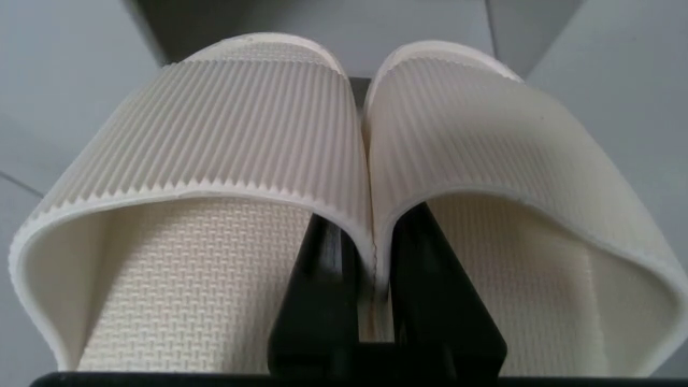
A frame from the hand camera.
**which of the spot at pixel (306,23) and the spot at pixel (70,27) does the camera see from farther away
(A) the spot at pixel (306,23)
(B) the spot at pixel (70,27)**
A

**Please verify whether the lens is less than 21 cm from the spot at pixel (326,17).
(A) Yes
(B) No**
B

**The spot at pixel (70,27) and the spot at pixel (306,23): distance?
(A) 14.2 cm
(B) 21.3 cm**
B

